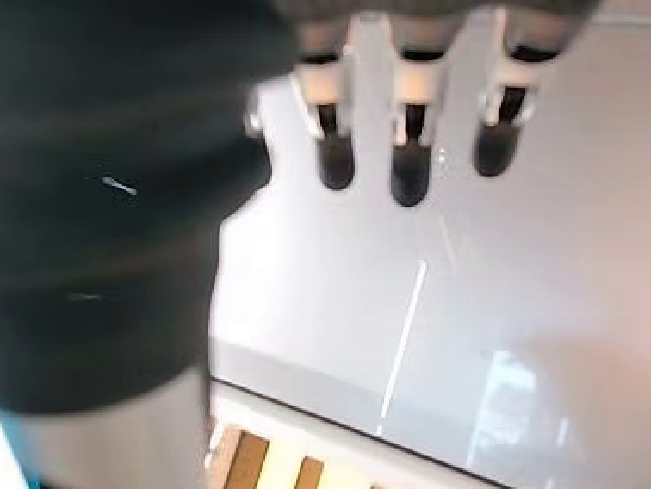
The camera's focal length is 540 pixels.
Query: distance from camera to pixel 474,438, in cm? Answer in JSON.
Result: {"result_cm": 42.4}
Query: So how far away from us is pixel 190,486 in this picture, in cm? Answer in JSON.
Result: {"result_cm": 8.2}
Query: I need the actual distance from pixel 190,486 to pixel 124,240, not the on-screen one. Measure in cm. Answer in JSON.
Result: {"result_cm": 4.5}
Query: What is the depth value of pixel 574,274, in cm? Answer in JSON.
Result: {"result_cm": 44.2}
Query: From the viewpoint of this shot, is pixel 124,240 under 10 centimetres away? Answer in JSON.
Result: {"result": true}
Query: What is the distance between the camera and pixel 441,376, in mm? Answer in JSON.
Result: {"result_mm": 452}
